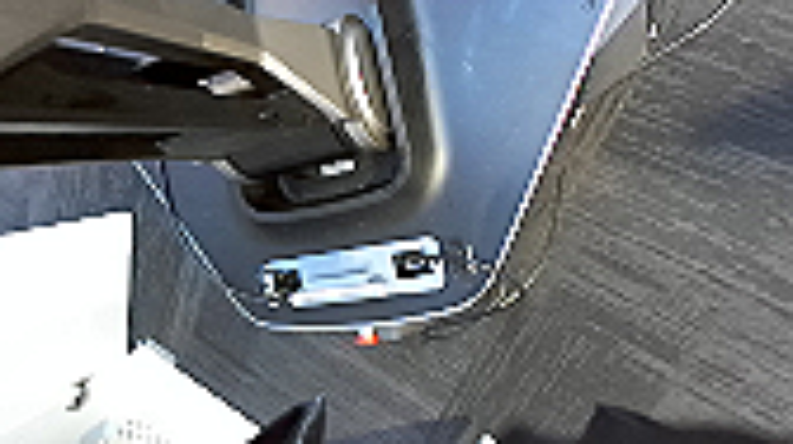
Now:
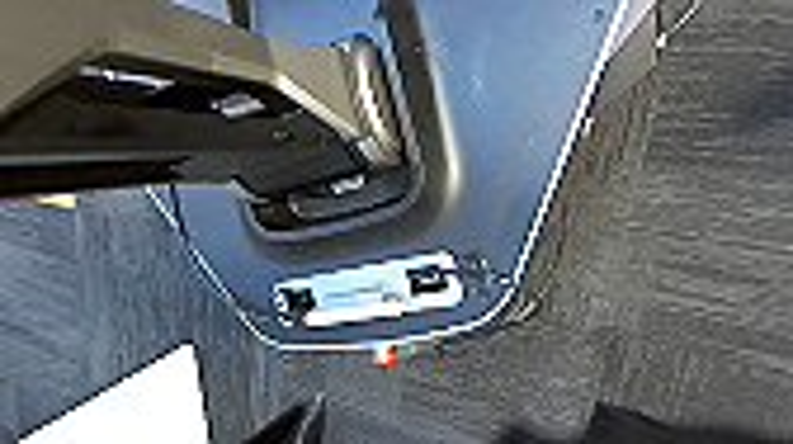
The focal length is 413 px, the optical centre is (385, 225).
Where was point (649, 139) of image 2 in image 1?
[610, 129]
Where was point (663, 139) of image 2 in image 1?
[621, 135]
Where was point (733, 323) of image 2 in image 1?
[625, 316]
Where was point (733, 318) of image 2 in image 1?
[626, 312]
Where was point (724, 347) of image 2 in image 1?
[610, 335]
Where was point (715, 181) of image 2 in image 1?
[653, 186]
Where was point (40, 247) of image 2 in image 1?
out of view
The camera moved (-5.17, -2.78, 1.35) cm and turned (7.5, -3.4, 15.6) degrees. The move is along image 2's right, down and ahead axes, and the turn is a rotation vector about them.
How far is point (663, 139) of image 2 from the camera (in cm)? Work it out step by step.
Same point in image 1: (621, 135)
Lens distortion: small
Without the rotation = (621, 135) rotated by (-7.5, 3.4, -15.6) degrees = (620, 124)
Disparity in x = 620 - 663 = -43 px
Pixels from centre = 620 - 385 = 235 px
Depth = (focal length * move right - pixels from centre * move ahead) / disparity = (413 * (-5.17) - 235 * 1.35) / (-43) = (-2135.21 - 317.25) / (-43) = -2452.46 / (-43) = 57.0 cm
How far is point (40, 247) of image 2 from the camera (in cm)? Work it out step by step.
Same point in image 1: out of view, so can't triangulate
Depth by eye ≈ 112.1 cm
